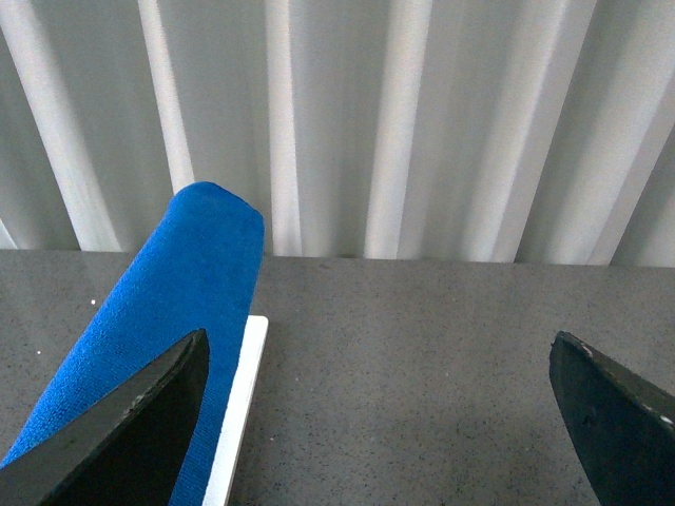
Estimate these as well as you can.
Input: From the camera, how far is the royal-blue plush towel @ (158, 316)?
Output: 11.2 inches from the camera.
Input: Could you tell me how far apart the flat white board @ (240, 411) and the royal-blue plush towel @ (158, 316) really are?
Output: About 6.3 inches apart.
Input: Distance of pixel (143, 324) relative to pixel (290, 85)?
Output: About 14.1 inches apart.
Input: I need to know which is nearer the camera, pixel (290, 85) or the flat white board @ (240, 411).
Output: It's the flat white board @ (240, 411).
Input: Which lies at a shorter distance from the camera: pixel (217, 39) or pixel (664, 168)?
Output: Pixel (217, 39).
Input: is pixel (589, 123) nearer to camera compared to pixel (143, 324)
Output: No
